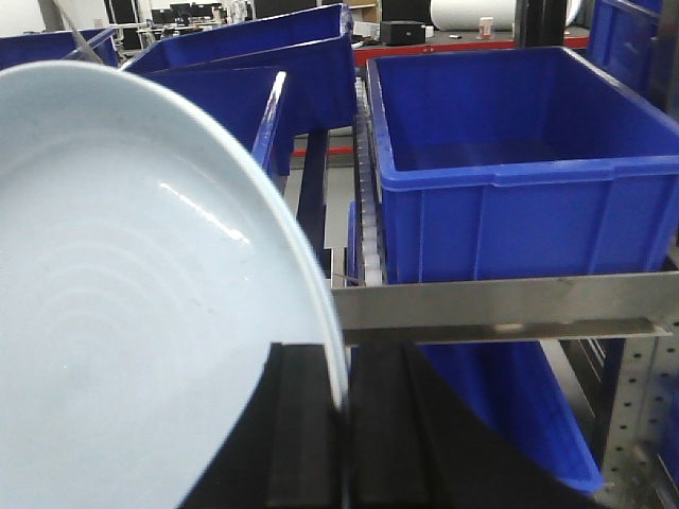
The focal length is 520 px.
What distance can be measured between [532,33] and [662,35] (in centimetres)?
61.1

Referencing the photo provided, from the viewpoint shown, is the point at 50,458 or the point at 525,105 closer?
the point at 50,458

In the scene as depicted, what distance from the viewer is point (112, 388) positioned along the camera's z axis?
0.549ft

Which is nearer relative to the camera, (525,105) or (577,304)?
(577,304)

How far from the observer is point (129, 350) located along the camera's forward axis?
0.165m

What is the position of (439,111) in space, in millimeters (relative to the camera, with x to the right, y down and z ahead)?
(195, -244, 1030)

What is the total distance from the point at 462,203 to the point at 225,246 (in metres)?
0.454

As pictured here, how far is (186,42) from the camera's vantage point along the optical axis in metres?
1.341

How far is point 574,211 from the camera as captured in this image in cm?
57.9

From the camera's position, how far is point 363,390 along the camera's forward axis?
3.85 inches

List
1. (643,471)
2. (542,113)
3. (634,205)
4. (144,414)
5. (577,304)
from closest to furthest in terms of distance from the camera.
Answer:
1. (144,414)
2. (634,205)
3. (577,304)
4. (643,471)
5. (542,113)

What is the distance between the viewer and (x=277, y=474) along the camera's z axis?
0.252 feet

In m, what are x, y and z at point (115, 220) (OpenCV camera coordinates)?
(-0.070, -0.005, 0.165)

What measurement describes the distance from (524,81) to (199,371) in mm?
979

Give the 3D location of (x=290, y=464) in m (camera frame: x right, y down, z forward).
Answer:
(-0.007, 0.034, 0.079)

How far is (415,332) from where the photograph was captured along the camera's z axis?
0.678 metres

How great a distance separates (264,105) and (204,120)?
35.54 inches

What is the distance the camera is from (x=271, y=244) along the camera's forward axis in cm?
14.7

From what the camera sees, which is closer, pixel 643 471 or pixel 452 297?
pixel 452 297

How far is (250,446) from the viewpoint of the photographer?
0.083 metres

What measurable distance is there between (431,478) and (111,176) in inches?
5.18

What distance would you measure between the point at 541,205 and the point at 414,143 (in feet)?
1.693

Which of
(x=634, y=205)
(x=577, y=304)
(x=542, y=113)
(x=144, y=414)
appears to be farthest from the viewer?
(x=542, y=113)
